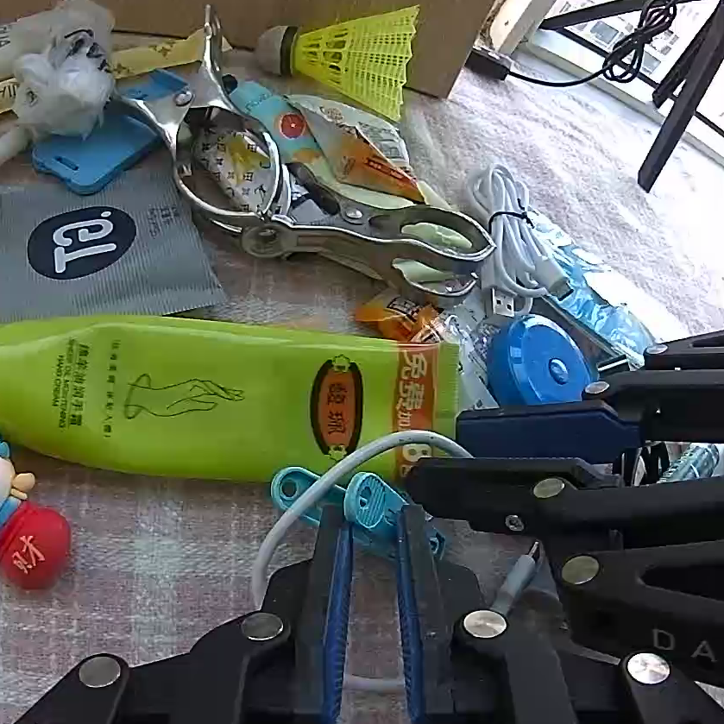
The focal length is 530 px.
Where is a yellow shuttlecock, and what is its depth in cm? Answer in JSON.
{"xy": [356, 56], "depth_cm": 20.5}
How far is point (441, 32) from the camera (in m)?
0.236
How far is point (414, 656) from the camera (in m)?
0.075
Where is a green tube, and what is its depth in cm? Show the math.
Position in the image: (193, 399)
Edges: (184, 477), (195, 319)
Span in pixels = √((195 − 184)² + (477 − 319)²) = 158 px
Actual span ≈ 4.1 cm
Depth = focal length × actual span ÷ span in pixels = 530 × 4.1 ÷ 158 = 13.8 cm
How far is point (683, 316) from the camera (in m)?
0.272
